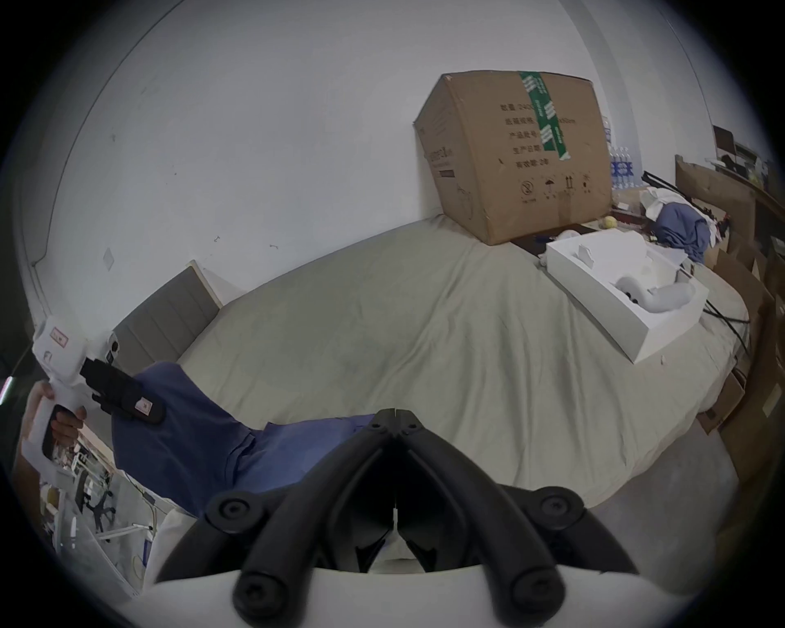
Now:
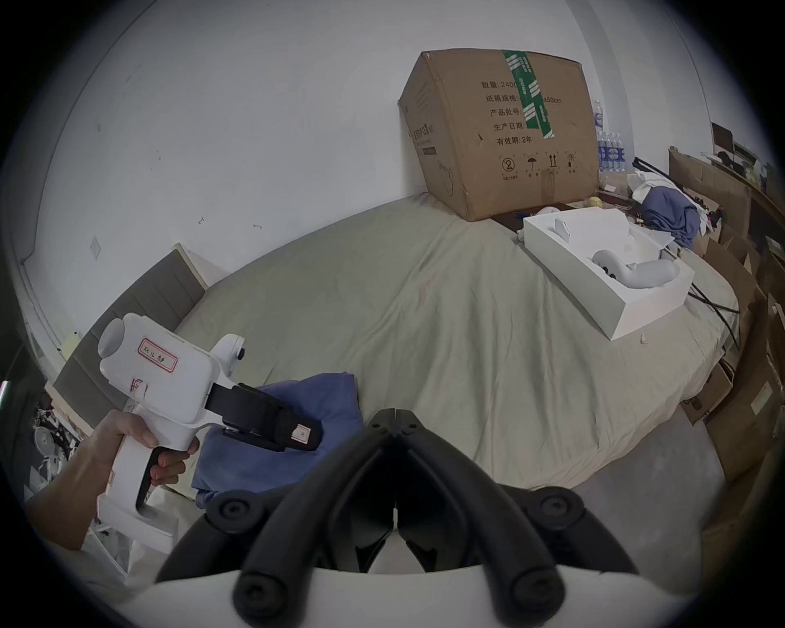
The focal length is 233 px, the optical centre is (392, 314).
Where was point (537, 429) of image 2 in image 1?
[570, 452]
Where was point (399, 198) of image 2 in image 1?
[415, 220]
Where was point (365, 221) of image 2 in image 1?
[383, 244]
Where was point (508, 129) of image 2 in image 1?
[526, 152]
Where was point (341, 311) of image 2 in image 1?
[369, 338]
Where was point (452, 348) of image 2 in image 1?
[486, 378]
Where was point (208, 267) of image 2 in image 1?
[223, 285]
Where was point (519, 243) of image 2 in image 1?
[542, 267]
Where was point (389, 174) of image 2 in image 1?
[405, 196]
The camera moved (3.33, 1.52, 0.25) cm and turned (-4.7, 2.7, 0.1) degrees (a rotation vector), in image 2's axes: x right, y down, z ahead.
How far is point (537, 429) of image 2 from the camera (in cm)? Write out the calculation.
Match in image 1: (570, 452)
Lens distortion: too large to triangulate
Depth by eye ≈ 18.1 cm
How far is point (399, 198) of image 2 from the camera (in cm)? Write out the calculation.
Match in image 1: (415, 220)
Lens distortion: too large to triangulate
Depth by eye ≈ 111.8 cm
